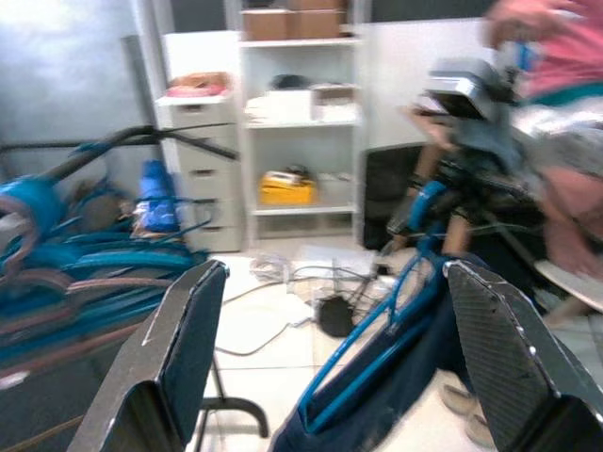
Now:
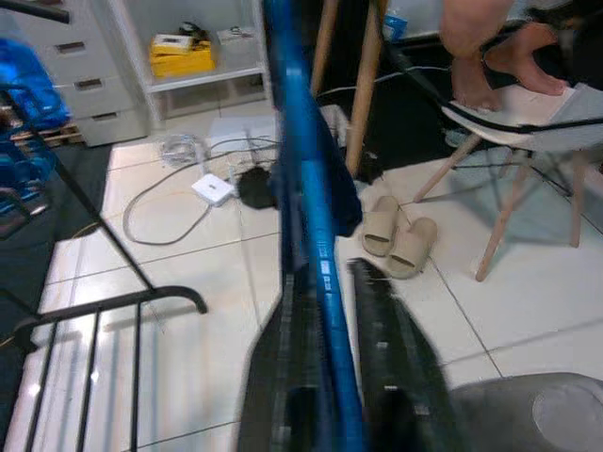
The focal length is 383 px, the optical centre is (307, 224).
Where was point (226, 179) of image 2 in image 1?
[307, 302]
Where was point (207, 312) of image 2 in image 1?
[268, 436]
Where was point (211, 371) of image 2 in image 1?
out of view
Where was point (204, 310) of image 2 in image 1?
[266, 434]
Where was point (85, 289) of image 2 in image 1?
hidden
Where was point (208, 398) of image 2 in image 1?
out of view
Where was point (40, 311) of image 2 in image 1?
hidden
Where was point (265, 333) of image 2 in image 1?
on the gripper
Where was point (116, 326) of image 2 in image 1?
hidden
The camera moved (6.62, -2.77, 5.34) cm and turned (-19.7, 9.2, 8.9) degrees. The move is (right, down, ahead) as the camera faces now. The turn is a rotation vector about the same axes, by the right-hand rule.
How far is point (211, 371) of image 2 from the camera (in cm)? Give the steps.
In image 1: out of view, so can't triangulate
Depth ≈ 97.3 cm
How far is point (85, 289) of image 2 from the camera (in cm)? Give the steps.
In image 1: hidden, so can't triangulate
Depth ≈ 114.0 cm
